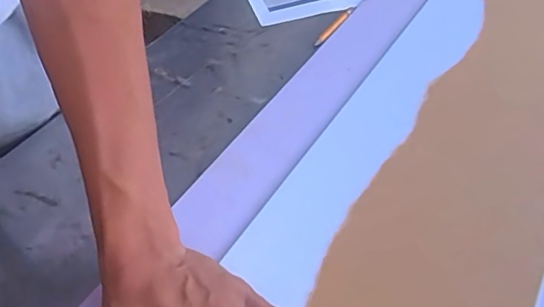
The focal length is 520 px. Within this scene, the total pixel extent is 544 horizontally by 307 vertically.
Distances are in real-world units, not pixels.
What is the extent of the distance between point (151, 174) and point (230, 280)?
87mm

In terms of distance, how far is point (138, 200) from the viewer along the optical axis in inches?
13.09

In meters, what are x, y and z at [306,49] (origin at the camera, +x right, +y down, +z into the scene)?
(0.039, -0.117, 0.582)

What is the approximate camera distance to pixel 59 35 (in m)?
0.31

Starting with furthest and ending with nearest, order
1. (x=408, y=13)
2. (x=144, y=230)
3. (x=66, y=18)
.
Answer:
(x=408, y=13) > (x=144, y=230) > (x=66, y=18)

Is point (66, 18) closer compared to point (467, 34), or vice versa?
point (66, 18)

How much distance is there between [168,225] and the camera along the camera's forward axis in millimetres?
354

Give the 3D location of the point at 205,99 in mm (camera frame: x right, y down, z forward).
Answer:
(-68, -55, 535)

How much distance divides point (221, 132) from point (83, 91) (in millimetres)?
191

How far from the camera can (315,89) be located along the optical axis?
0.52 metres

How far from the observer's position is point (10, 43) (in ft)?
1.50

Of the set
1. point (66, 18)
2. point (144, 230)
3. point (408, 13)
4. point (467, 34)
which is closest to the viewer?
point (66, 18)

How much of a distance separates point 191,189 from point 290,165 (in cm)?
8.7

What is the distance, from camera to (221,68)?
0.57m

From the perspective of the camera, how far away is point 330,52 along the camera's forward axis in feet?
1.88

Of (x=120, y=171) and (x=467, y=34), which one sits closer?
(x=120, y=171)

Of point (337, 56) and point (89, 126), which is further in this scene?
point (337, 56)

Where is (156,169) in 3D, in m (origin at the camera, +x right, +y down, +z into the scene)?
(-0.077, 0.011, 0.350)

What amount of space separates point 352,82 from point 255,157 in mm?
135

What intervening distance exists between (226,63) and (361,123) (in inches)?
7.28

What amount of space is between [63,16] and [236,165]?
19.8 cm

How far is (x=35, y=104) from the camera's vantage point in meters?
0.51

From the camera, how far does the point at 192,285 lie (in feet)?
1.09
